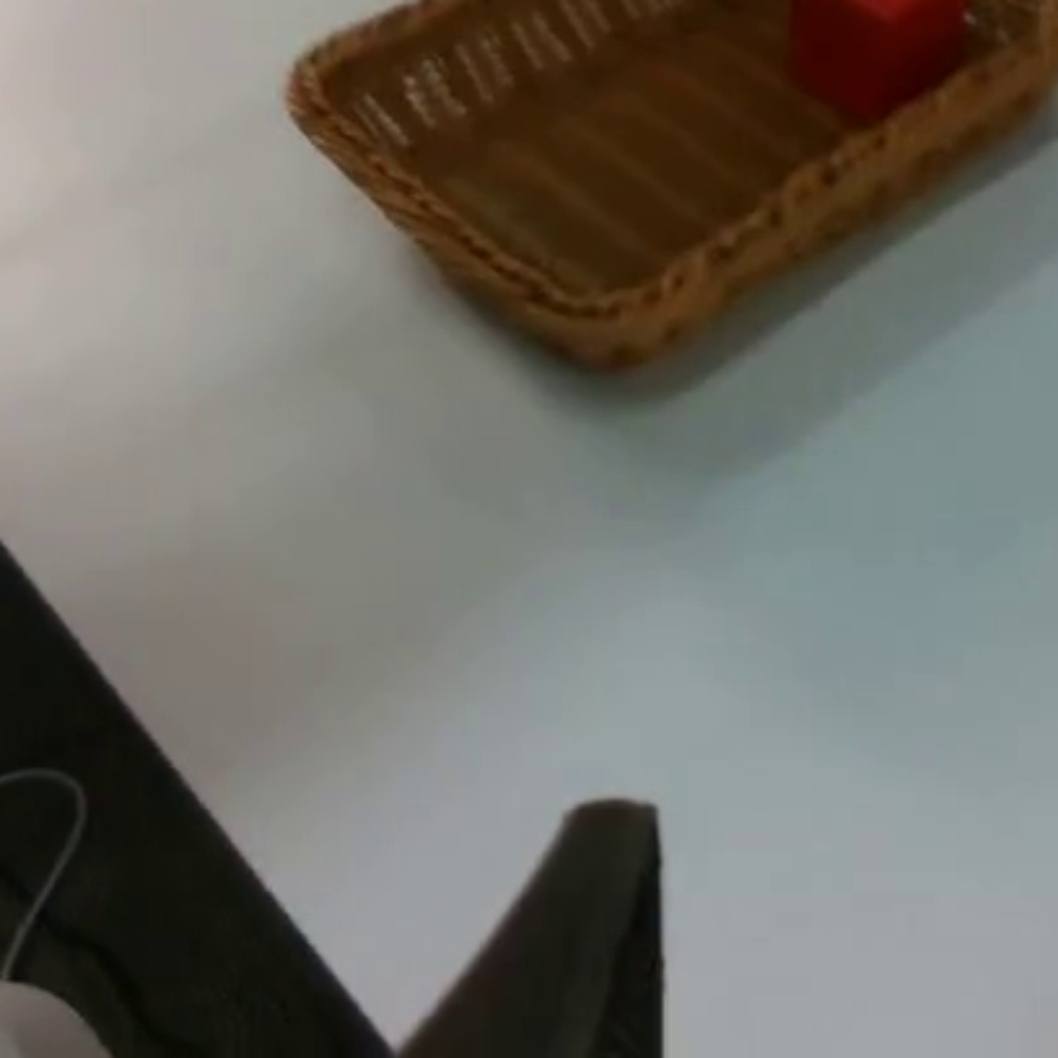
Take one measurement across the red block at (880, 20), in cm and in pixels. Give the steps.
Physical span ≈ 6.6 cm
Opposite edges: (792, 16), (963, 25)
Apparent span = √((963 - 792)² + (25 - 16)²) = 171 px
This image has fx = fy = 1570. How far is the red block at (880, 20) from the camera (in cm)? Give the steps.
Distance = focal length × physical span / apparent span = 1570 × 6.6 / 171 = 60.6 cm
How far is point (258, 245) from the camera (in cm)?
61.3
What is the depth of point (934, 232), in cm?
59.8
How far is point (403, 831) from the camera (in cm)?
44.7
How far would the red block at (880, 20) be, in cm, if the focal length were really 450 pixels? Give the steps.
Distance = focal length × physical span / apparent span = 450 × 6.6 / 171 = 17.4 cm
